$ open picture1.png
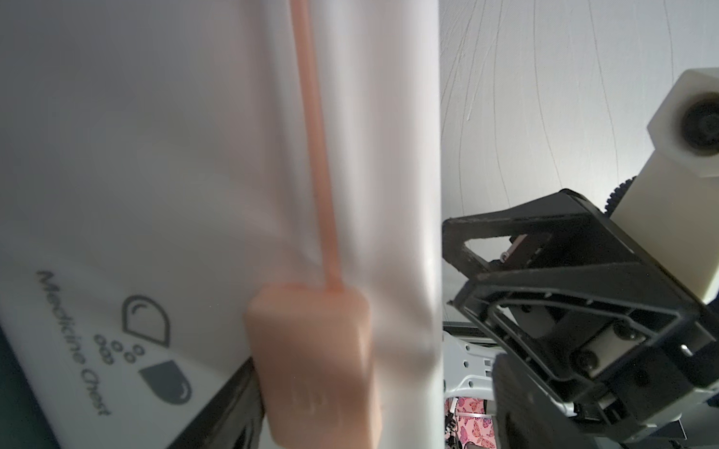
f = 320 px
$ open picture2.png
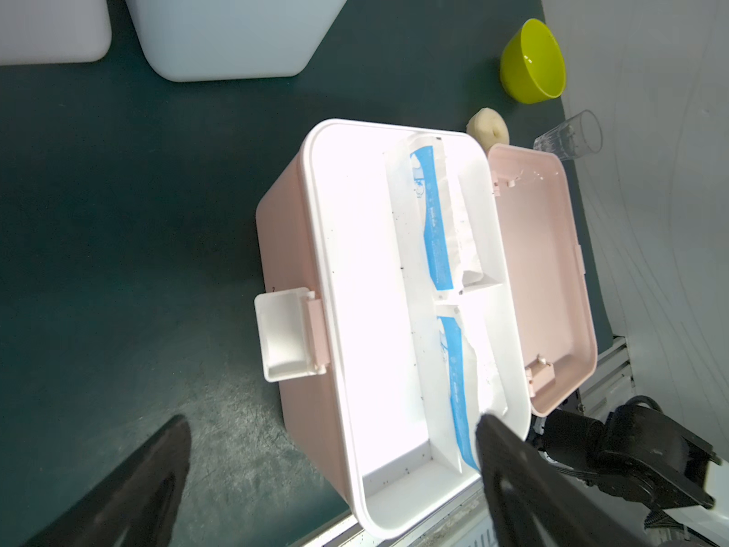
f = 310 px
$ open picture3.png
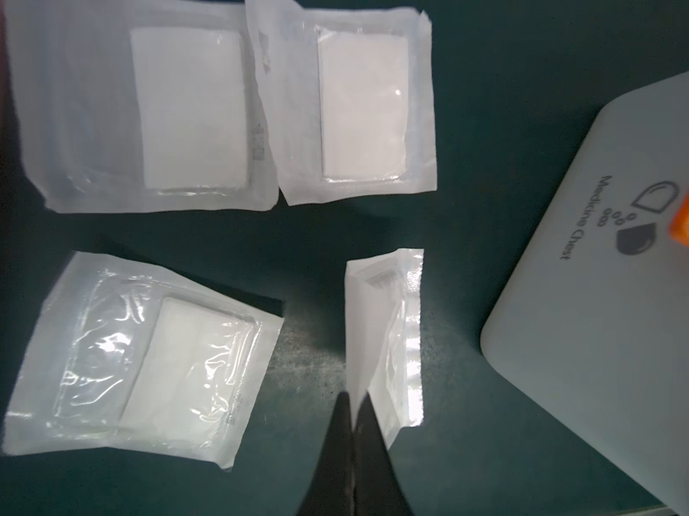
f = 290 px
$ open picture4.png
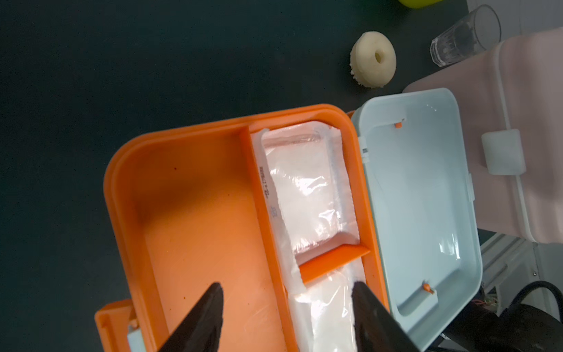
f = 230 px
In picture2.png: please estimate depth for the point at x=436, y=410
21.0 centimetres
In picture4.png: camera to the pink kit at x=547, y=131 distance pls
21.6 centimetres
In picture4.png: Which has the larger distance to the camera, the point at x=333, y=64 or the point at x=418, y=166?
The point at x=333, y=64
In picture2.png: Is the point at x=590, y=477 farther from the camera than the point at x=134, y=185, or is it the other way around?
The point at x=590, y=477
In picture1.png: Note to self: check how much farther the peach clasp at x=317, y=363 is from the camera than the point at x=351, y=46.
2.4 centimetres
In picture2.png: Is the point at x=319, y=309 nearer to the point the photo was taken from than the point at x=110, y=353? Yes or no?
Yes
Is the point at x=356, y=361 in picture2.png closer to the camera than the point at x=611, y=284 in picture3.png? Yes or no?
No
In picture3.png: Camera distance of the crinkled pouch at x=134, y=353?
15.8 centimetres
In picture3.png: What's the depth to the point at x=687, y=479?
10.0 centimetres
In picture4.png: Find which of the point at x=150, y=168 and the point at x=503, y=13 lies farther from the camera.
The point at x=503, y=13
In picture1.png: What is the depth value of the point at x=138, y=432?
12.0 centimetres
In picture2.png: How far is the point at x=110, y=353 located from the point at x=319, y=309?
16.6 centimetres
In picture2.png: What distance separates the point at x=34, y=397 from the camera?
17.6 centimetres
